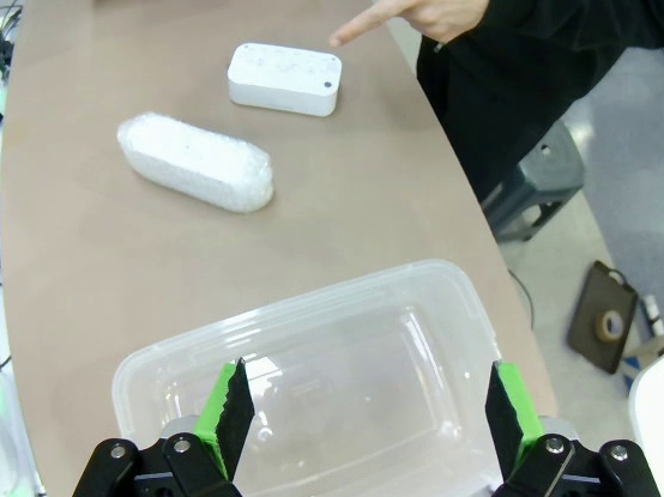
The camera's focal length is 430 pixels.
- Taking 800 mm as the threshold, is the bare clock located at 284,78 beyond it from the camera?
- no
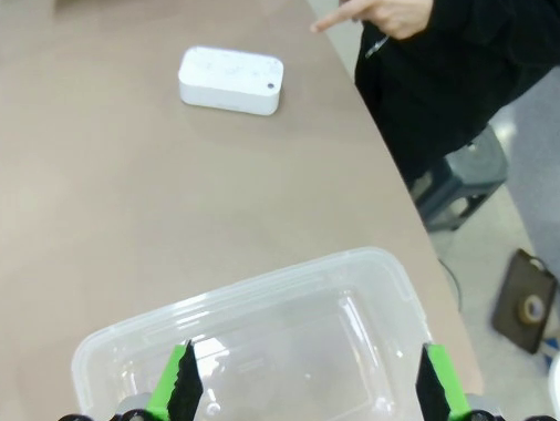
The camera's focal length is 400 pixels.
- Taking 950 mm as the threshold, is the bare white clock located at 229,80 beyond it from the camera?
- no
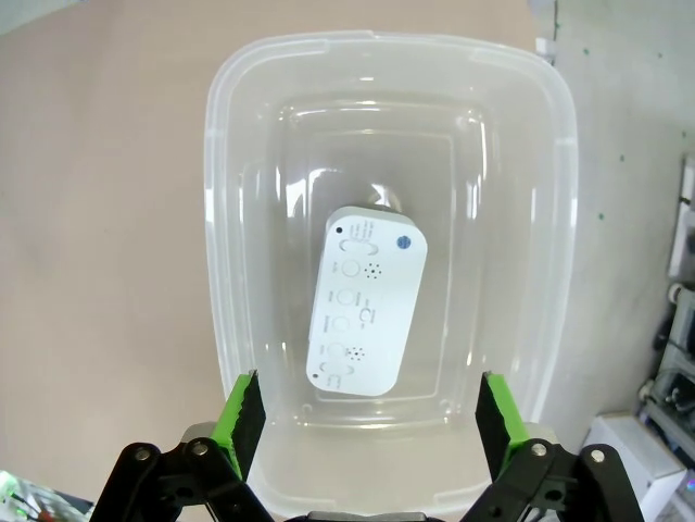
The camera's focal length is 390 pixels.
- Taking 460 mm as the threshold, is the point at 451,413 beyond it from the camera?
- no
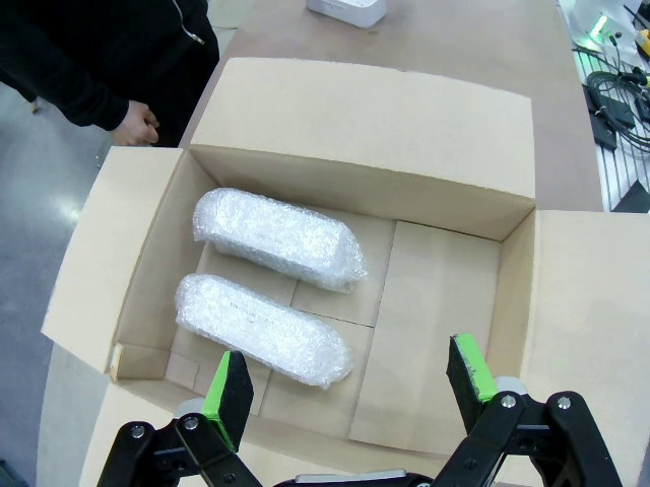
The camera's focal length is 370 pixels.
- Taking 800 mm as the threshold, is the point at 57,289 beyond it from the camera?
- no
